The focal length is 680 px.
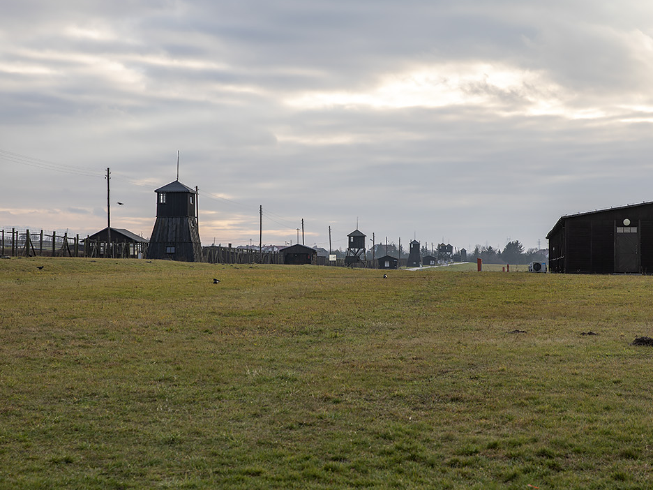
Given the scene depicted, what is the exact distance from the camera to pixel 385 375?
1607cm

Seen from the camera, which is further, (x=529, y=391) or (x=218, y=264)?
(x=218, y=264)

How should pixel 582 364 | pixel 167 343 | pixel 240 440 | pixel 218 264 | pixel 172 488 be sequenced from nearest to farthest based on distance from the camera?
pixel 172 488 → pixel 240 440 → pixel 582 364 → pixel 167 343 → pixel 218 264

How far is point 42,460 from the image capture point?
33.8 feet

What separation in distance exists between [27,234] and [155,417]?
55.3 meters

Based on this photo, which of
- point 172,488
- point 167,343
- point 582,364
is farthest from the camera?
point 167,343

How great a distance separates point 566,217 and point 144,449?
57179mm

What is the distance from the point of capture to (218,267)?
7075 centimetres

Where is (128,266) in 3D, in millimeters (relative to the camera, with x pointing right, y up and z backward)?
(-16649, -1862, -57863)

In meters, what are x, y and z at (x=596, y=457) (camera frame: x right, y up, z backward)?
(4.09, -3.22, -10.32)

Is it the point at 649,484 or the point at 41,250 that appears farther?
the point at 41,250

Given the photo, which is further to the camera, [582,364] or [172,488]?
[582,364]

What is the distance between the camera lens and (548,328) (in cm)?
2374

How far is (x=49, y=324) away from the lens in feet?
75.8

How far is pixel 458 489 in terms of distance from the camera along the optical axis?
9.20 meters

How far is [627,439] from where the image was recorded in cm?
1105

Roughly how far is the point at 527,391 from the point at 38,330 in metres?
15.4

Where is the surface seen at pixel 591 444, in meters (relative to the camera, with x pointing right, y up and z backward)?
(4.21, -3.16, -10.79)

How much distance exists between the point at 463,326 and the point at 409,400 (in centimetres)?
1114

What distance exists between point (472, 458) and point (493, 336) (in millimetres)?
11860

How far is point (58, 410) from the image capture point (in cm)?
1313

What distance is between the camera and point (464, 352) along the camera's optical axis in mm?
18938

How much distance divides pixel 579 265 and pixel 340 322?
42.2 m
